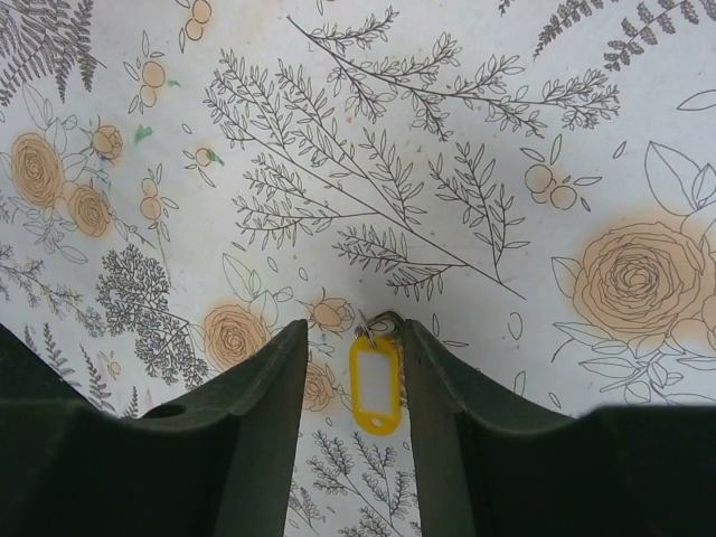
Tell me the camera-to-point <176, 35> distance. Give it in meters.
0.186m.
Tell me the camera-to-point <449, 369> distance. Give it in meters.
0.099m.
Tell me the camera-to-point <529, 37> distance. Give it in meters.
0.141m.
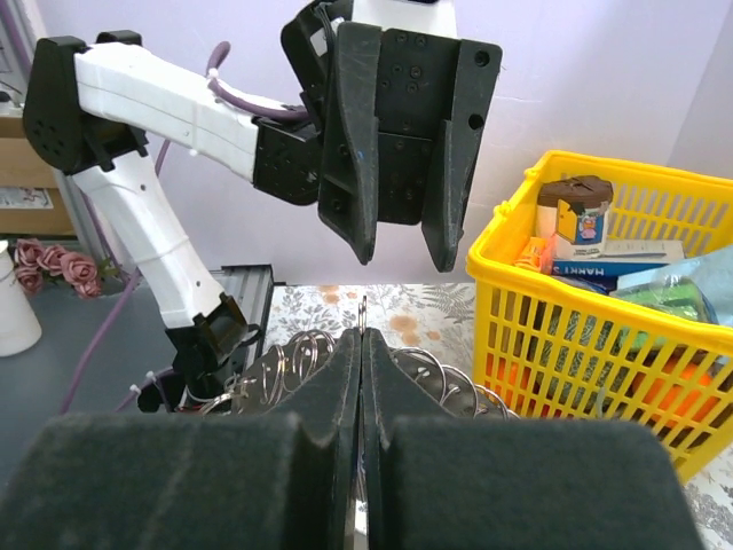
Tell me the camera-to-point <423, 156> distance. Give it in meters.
0.249m.
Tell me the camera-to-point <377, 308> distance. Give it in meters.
0.792m.
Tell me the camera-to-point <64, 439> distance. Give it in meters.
0.033m.
